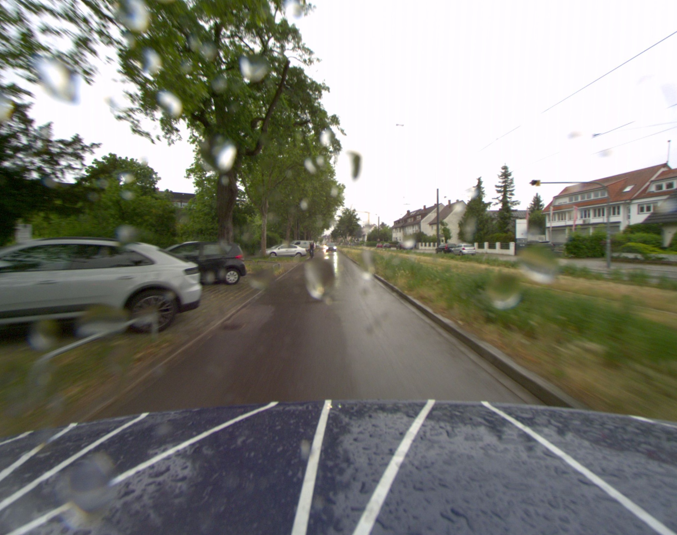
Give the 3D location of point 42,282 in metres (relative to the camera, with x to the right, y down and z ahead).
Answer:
(-4.39, 0.22, 4.39)

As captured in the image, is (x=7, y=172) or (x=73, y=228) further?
(x=73, y=228)

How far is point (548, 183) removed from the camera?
1857 centimetres

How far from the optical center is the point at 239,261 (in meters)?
11.2

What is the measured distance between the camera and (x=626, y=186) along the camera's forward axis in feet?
162

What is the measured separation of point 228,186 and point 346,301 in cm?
773

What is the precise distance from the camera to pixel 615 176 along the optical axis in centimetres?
5396

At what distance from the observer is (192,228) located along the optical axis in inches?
981

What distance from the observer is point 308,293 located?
10325 mm

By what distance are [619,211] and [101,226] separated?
66344 millimetres

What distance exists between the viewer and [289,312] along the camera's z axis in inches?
303

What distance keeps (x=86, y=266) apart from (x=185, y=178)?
19962 mm

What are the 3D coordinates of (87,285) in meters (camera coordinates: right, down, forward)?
(-3.96, 0.28, 4.69)

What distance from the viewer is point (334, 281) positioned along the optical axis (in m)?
13.4

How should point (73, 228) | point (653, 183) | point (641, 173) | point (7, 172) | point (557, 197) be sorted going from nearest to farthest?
point (7, 172) → point (73, 228) → point (653, 183) → point (641, 173) → point (557, 197)

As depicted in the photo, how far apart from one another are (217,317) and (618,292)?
12.1 meters

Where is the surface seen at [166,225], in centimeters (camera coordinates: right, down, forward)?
(-971, -236, 1667)

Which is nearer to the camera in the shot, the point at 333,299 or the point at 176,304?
the point at 176,304

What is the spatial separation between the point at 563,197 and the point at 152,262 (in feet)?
242

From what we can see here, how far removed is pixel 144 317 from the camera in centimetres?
518

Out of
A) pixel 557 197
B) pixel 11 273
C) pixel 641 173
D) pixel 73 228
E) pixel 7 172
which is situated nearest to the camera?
pixel 11 273

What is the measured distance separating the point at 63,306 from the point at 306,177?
863 inches

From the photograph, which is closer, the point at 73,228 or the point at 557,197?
the point at 73,228
